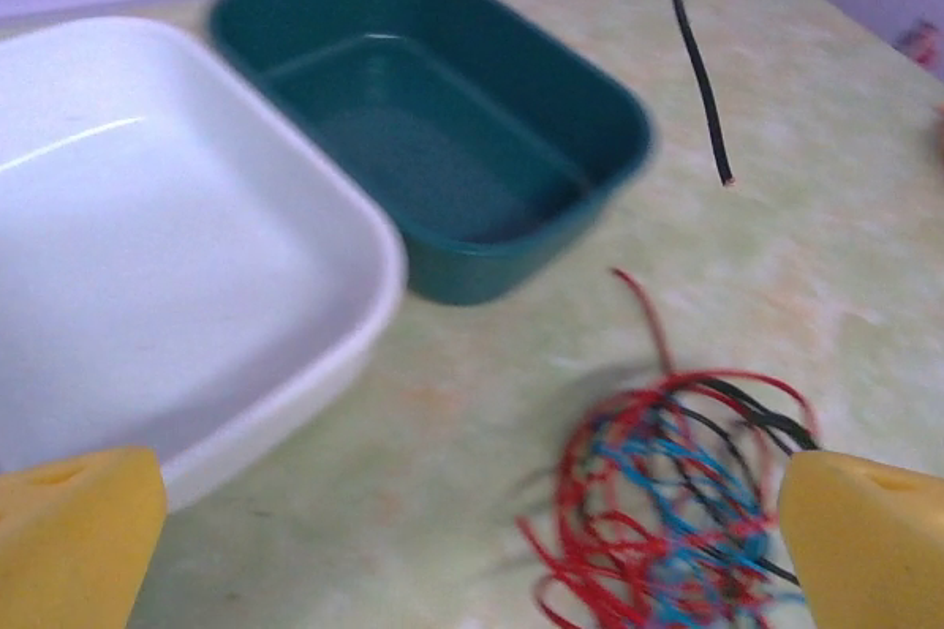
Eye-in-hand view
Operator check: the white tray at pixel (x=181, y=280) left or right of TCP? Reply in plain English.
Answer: Measured against the claw, the white tray lies left.
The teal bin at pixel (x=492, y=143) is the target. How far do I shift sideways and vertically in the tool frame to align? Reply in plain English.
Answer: Aligning the claw with the teal bin at pixel (x=492, y=143) in the gripper's frame takes 1.1 centimeters right and 6.2 centimeters down.
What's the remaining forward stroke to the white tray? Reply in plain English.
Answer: Projected onto the approach axis, the distance from the fingertips to the white tray comes to 18.8 centimeters.
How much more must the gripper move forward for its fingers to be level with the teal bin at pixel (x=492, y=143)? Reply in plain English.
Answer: The axial distance from the jaws to the teal bin at pixel (x=492, y=143) is 31.1 centimeters.
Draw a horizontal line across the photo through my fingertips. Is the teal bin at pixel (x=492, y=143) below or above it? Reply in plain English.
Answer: The teal bin at pixel (x=492, y=143) appears above the fingertips in the photo.
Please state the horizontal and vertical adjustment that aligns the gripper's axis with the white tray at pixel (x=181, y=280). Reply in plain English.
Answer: To line the gripper up with the white tray at pixel (x=181, y=280) in its own frame, it should move 14.4 centimeters left and 9.0 centimeters down.
